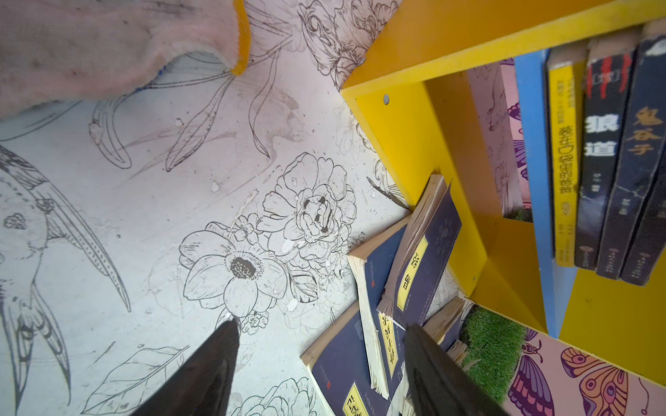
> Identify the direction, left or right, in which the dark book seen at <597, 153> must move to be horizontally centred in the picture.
left
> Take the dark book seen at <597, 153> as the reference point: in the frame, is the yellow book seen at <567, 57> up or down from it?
up
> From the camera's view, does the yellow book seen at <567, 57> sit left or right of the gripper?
right
